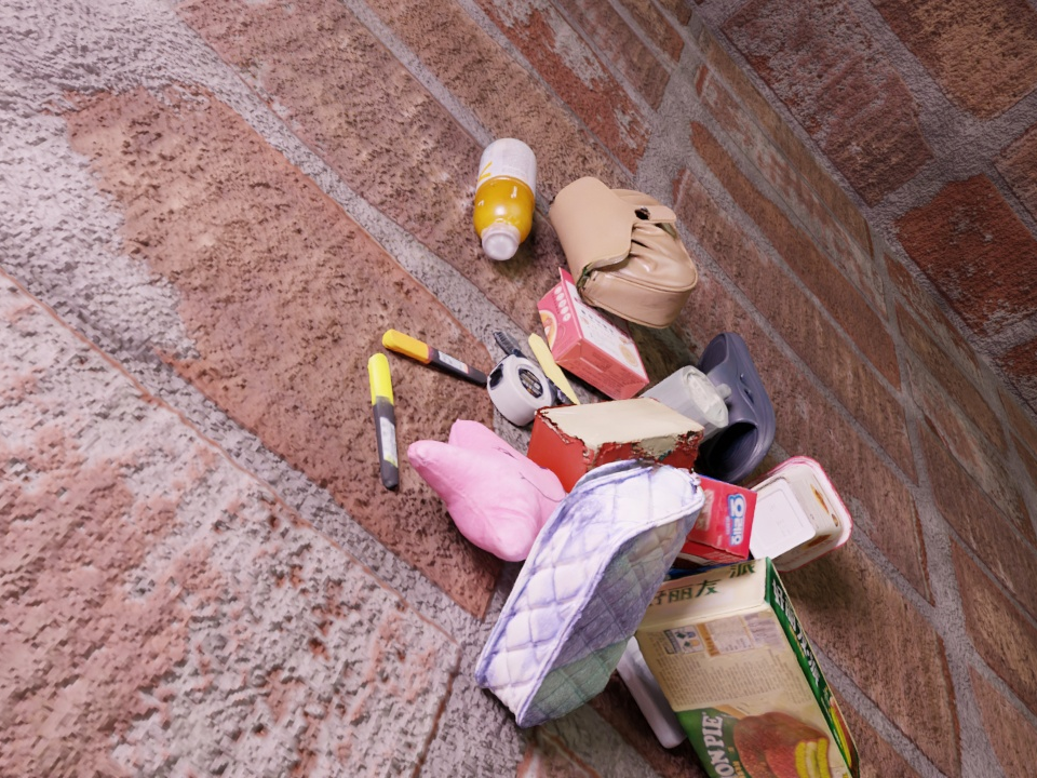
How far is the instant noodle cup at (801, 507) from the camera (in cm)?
113.1
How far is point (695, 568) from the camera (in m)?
0.926
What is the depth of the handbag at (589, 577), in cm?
71.8
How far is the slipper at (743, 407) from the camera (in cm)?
122.1
